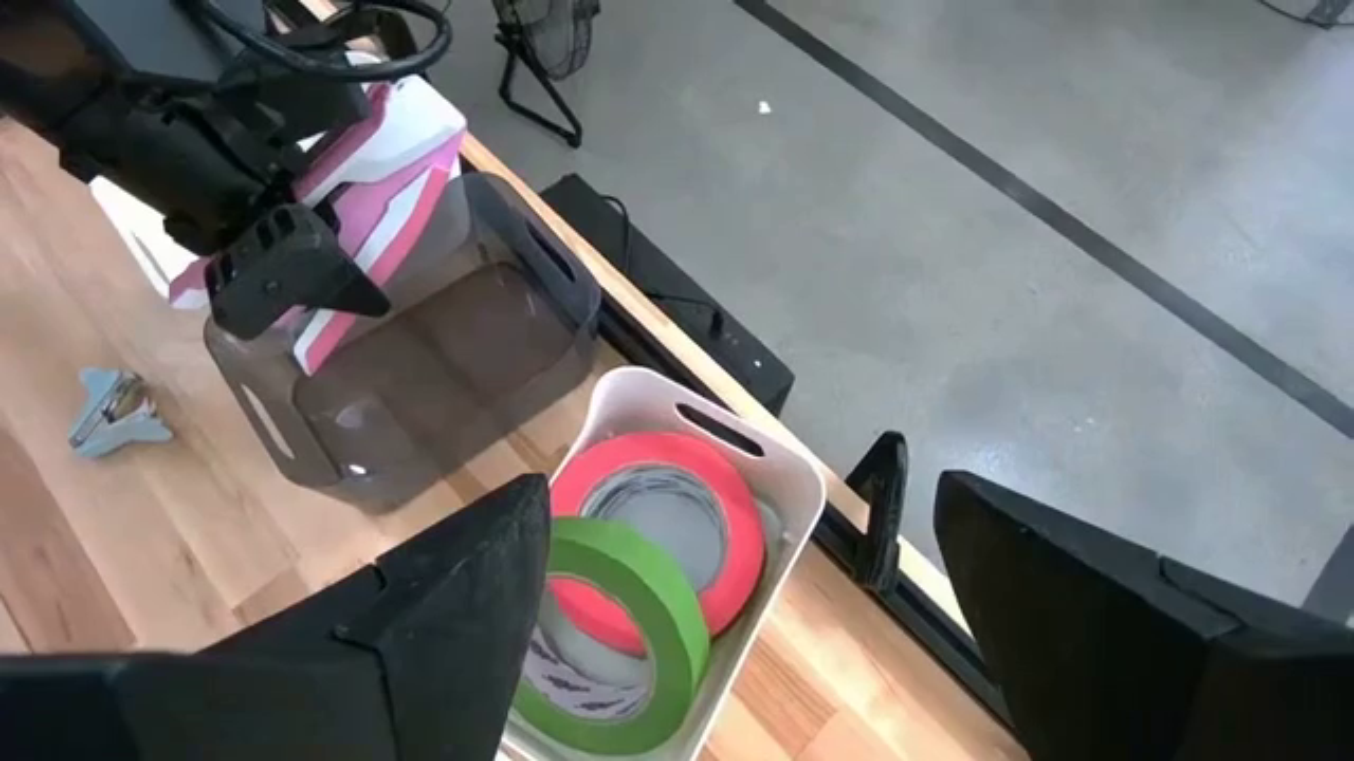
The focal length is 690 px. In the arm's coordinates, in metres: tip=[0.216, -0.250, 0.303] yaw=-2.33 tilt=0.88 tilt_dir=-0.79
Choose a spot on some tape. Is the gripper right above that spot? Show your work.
Tape: pixel (608, 719)
Where the gripper would land: (697, 680)
Error right in the picture ≈ -0.042 m
Error up in the picture ≈ -0.014 m
Picture right, in the arm's axes = (cos(yaw), sin(yaw)) = (cos(-2.33), sin(-2.33)) = (-0.688, -0.725)
Picture up, in the arm's axes = (-sin(yaw), cos(yaw)) = (0.725, -0.688)
Move = error right · picture right + error up · picture up = -0.042 · (-0.688, -0.725) + (-0.014) · (0.725, -0.688) = (0.019, 0.040) m
New position = tip + move = (0.216, -0.250) + (0.019, 0.040) = (0.235, -0.210) m
Length of the move = √(0.019² + 0.040²) = 0.044 m
Lined up (within 0.02 m)? 0.044 ≥ 0.02, so no
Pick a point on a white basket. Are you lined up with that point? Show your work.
White basket: pixel (637, 402)
Where the gripper would land: (697, 680)
Error right in the picture ≈ -0.033 m
Error up in the picture ≈ 0.149 m
Picture right, in the arm's axes = (cos(yaw), sin(yaw)) = (cos(-2.33), sin(-2.33)) = (-0.688, -0.725)
Picture up, in the arm's axes = (-sin(yaw), cos(yaw)) = (0.725, -0.688)
Move = error right · picture right + error up · picture up = -0.033 · (-0.688, -0.725) + 0.149 · (0.725, -0.688) = (0.131, -0.079) m
New position = tip + move = (0.216, -0.250) + (0.131, -0.079) = (0.347, -0.329) m
Length of the move = √(0.131² + (-0.079)²) = 0.153 m
Lined up (within 0.02 m)? 0.153 ≥ 0.02, so no
